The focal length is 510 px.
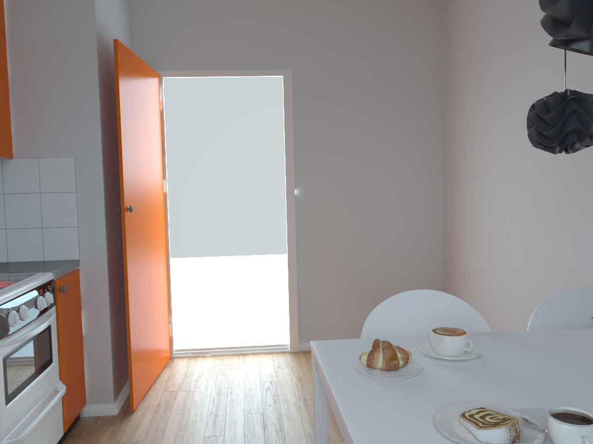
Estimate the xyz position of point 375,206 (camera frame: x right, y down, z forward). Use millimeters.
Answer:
(698, -75, 3795)

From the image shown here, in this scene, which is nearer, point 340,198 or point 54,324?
point 54,324

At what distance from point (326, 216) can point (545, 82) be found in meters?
1.72

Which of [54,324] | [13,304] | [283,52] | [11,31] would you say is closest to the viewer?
[13,304]

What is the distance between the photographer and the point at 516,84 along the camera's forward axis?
2.77 metres

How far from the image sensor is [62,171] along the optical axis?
2.73 metres

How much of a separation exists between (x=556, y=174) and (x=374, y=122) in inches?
60.5

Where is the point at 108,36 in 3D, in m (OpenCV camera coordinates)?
(-0.99, -1.03, 2.95)

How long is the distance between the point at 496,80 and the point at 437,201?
1.08 meters

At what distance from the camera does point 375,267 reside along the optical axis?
382cm

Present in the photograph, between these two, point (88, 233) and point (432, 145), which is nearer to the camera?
point (88, 233)

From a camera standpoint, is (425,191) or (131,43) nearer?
(131,43)

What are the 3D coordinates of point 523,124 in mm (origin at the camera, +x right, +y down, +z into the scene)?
(1282, -486, 2717)

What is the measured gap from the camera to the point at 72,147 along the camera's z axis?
273cm

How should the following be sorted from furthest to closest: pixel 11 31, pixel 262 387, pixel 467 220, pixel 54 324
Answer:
pixel 467 220
pixel 262 387
pixel 11 31
pixel 54 324

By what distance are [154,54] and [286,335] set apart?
530 cm

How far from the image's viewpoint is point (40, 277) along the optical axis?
226 centimetres

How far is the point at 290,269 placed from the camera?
3747mm

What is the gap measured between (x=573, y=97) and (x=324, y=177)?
2.56 m

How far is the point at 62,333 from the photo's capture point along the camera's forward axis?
2.48 metres

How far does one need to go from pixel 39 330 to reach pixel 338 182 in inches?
90.8

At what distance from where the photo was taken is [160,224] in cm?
349

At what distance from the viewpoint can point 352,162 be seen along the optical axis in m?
3.76
